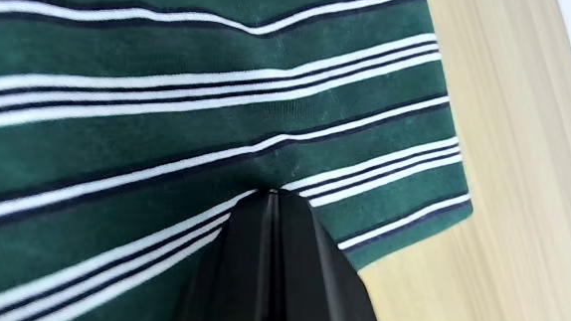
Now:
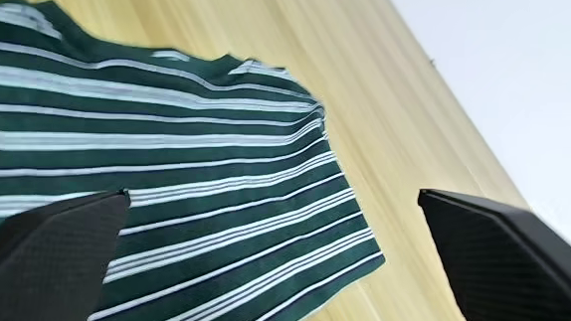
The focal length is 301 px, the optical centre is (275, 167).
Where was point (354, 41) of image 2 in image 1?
out of view
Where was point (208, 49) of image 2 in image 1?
out of view
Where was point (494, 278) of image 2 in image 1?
on the gripper
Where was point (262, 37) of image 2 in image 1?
out of view
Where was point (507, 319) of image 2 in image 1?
on the gripper
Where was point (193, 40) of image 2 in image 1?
out of view
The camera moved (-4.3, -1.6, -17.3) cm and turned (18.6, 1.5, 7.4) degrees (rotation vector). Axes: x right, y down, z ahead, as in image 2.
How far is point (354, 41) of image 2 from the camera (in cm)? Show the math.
In image 1: out of view, so can't triangulate
Depth by eye ~ 50.2 cm
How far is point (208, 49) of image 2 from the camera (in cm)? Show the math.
In image 1: out of view, so can't triangulate
Depth by eye ~ 27.4 cm
